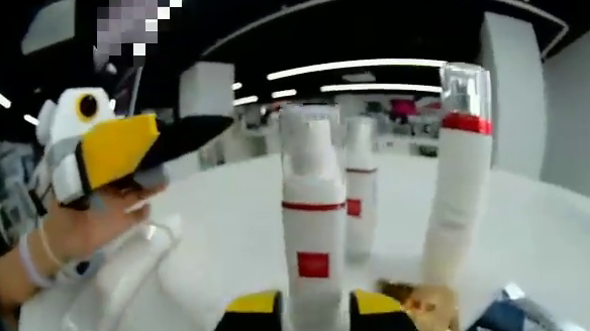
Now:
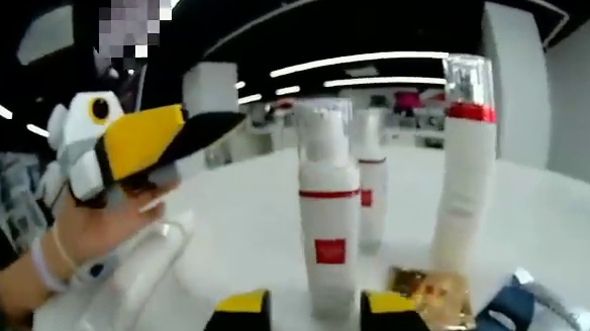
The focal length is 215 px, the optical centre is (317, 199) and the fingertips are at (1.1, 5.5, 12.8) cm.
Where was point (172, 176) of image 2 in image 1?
[158, 178]
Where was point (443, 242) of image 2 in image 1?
[433, 255]
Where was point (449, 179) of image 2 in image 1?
[441, 190]
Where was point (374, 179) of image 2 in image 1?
[364, 189]
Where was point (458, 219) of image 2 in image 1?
[449, 232]
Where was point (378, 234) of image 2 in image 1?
[367, 245]
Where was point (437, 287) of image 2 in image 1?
[425, 302]
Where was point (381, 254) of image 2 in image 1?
[370, 266]
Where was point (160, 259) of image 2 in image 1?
[143, 263]
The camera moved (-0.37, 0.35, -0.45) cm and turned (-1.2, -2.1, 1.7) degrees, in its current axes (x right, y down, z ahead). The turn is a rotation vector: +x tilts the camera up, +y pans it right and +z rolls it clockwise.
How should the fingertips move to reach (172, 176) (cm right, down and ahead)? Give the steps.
In image 1: (158, 178)
Lens distortion: too large to triangulate
Estimated depth ≈ 14.6 cm
Right of the camera ≈ -11.9 cm
Down from the camera ≈ -1.9 cm
Offset = (right, down, depth) - fingertips = (-11.9, -1.9, 14.6) - (1.1, 5.5, 12.8) = (-13.0, -7.4, 1.8) cm
Between the fingers? no
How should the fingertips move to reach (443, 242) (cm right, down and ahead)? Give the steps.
In image 1: (433, 255)
Lens distortion: too large to triangulate
Estimated depth ≈ 14.6 cm
Right of the camera ≈ 9.8 cm
Down from the camera ≈ 3.4 cm
Offset = (right, down, depth) - fingertips = (9.8, 3.4, 14.6) - (1.1, 5.5, 12.8) = (8.7, -2.1, 1.8) cm
Between the fingers? no
